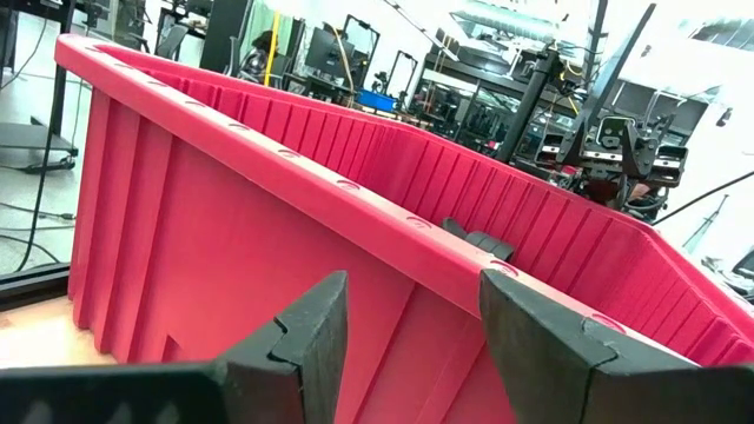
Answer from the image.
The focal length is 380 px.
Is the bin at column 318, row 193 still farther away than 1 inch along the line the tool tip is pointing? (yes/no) Yes
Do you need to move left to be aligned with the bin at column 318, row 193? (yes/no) Yes
